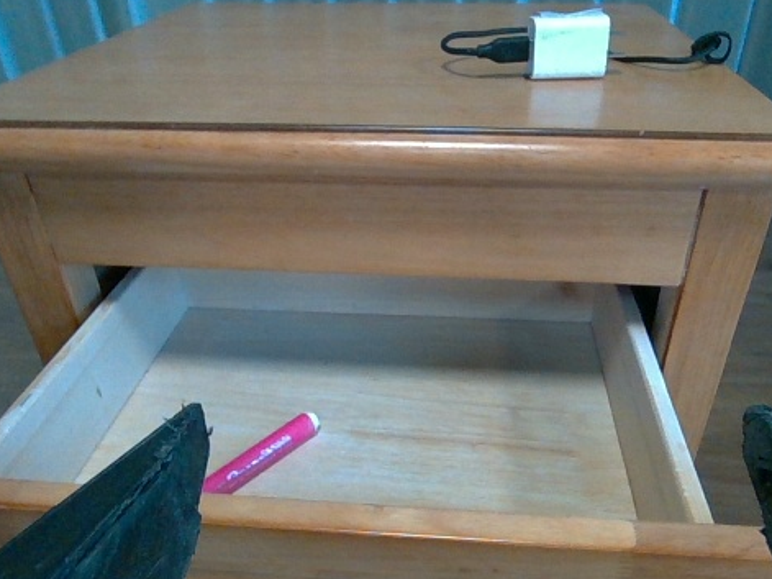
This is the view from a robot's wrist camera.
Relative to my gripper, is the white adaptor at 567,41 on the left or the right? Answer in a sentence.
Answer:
To line up with the white adaptor at 567,41, the gripper must shift right.
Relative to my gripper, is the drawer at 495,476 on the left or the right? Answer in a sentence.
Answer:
To line up with the drawer at 495,476, the gripper must shift right.
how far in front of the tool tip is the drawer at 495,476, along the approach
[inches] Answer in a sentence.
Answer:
The remaining forward travel before the fingers are even with the drawer at 495,476 is 8.1 inches.
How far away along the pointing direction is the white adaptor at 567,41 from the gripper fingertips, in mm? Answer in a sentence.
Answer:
To be level with the white adaptor at 567,41, the gripper must still advance 343 millimeters.
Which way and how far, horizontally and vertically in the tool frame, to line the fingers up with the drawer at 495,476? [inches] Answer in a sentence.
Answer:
To line the gripper up with the drawer at 495,476 in its own frame, it should move 1.7 inches to the right and 9.2 inches down.
